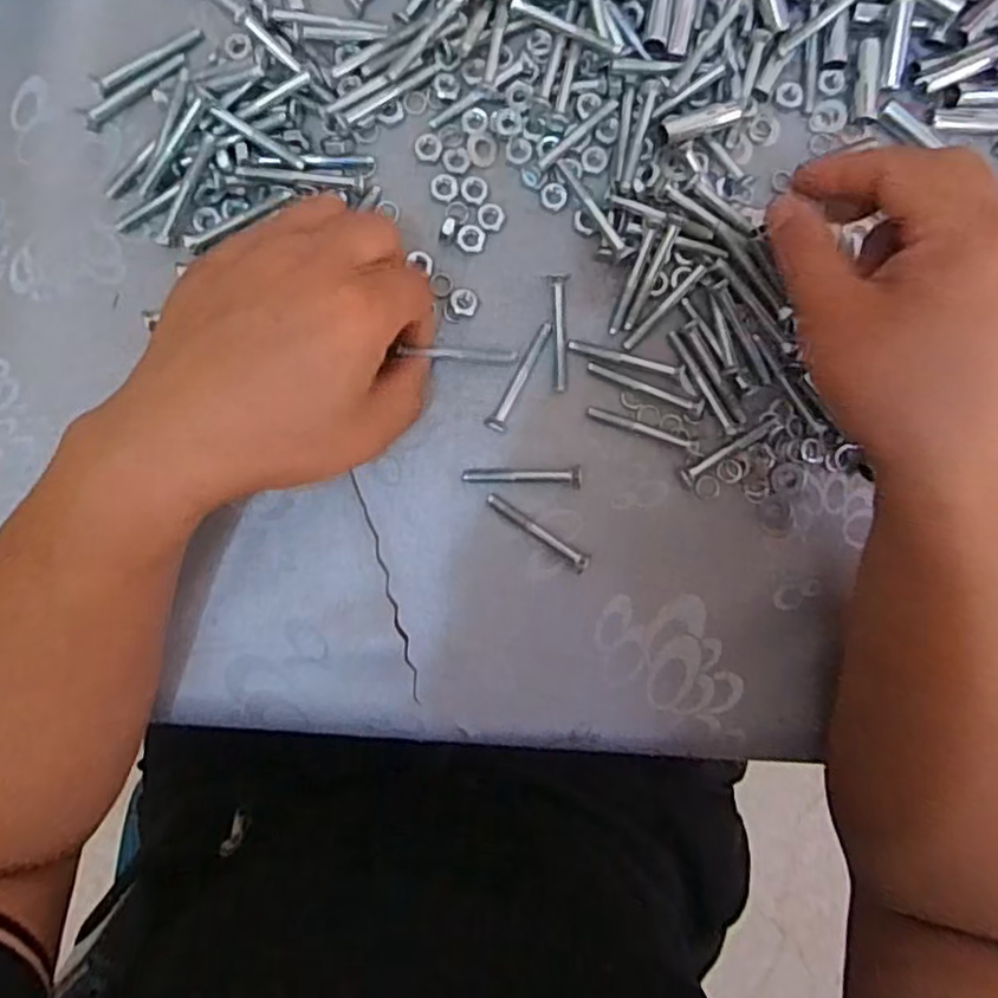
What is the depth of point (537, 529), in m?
0.339
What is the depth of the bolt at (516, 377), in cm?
34.7
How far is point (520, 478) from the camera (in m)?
0.340
